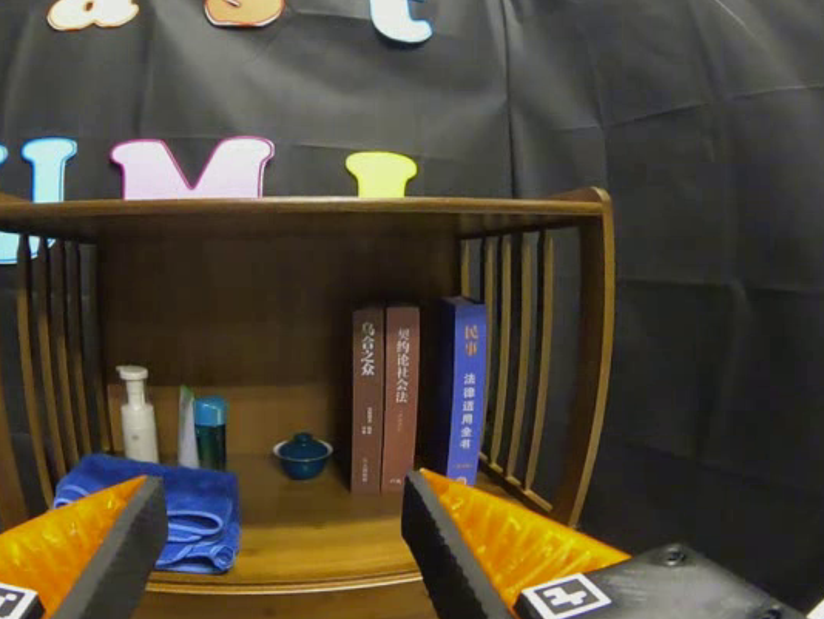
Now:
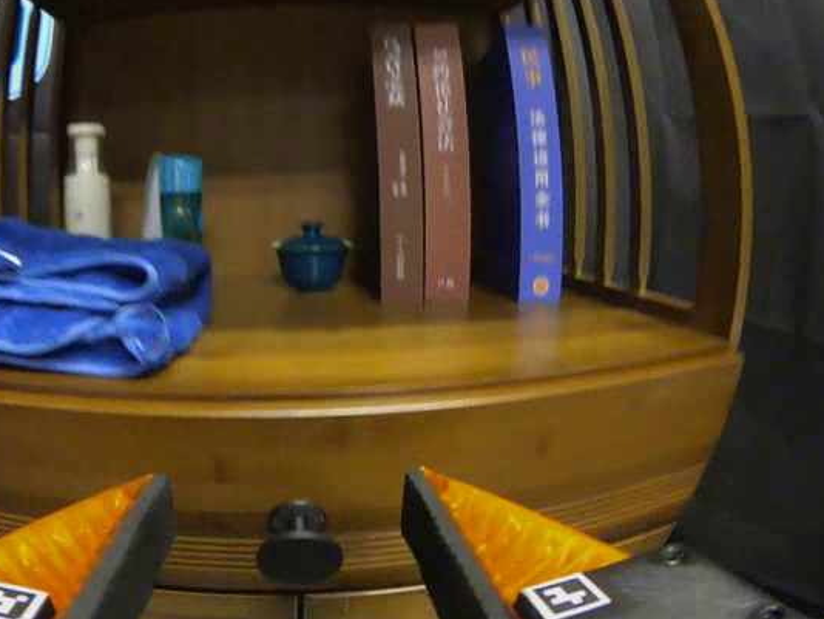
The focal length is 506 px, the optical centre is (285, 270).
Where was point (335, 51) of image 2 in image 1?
[320, 285]
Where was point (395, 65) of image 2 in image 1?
[369, 345]
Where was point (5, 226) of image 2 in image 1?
[95, 464]
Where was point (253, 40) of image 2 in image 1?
[255, 267]
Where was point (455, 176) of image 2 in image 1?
[407, 418]
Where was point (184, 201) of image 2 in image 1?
[213, 431]
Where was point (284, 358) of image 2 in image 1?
[295, 559]
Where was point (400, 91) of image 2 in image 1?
[371, 364]
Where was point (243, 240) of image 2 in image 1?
[248, 432]
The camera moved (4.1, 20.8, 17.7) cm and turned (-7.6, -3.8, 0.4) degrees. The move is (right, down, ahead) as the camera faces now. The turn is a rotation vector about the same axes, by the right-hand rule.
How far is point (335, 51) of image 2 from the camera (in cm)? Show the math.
Match in image 1: (320, 285)
Lens distortion: too large to triangulate
Estimated depth ≈ 53.7 cm
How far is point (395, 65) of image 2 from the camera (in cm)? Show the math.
Match in image 1: (369, 345)
Lens distortion: too large to triangulate
Estimated depth ≈ 37.6 cm
